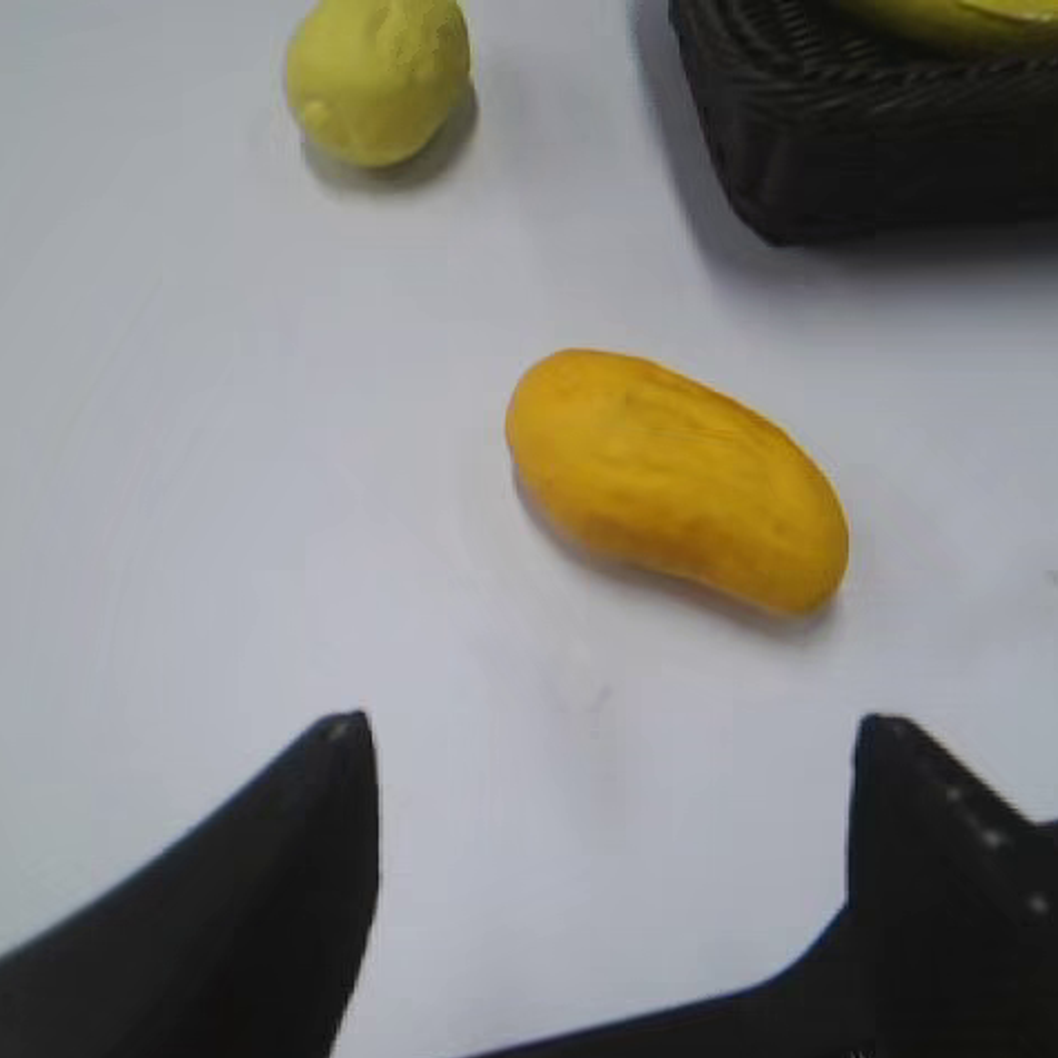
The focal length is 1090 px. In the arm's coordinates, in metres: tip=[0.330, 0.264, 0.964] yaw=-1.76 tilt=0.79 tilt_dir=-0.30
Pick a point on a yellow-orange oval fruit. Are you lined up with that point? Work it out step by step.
Yellow-orange oval fruit: at (678, 477)
Where the gripper would land if lowered straight down: (522, 926)
Gap right in the picture ≈ 0.039 m
Gap up in the picture ≈ 0.124 m
Picture right, in the arm's axes = (cos(yaw), sin(yaw)) = (cos(-1.76), sin(-1.76)) = (-0.188, -0.982)
Picture up, in the arm's axes = (-sin(yaw), cos(yaw)) = (0.982, -0.188)
Move = gap right · picture right + gap up · picture up = 0.039 · (-0.188, -0.982) + 0.124 · (0.982, -0.188) = (0.114, -0.062) m
New position = tip + move = (0.330, 0.264) + (0.114, -0.062) = (0.444, 0.202) m
Distance to move = √(0.114² + (-0.062)²) = 0.130 m
Lined up (within 0.02 m)? 0.130 ≥ 0.02, so no
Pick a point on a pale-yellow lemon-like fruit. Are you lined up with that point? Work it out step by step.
Pale-yellow lemon-like fruit: at (379, 76)
Where the gripper would land if lowered straight down: (522, 926)
Gap right in the picture ≈ -0.062 m
Gap up in the picture ≈ 0.282 m
Picture right, in the arm's axes = (cos(yaw), sin(yaw)) = (cos(-1.76), sin(-1.76)) = (-0.188, -0.982)
Picture up, in the arm's axes = (-sin(yaw), cos(yaw)) = (0.982, -0.188)
Move = gap right · picture right + gap up · picture up = -0.062 · (-0.188, -0.982) + 0.282 · (0.982, -0.188) = (0.289, 0.008) m
New position = tip + move = (0.330, 0.264) + (0.289, 0.008) = (0.619, 0.272) m
Distance to move = √(0.289² + 0.008²) = 0.289 m
Lined up (within 0.02 m)? 0.289 ≥ 0.02, so no
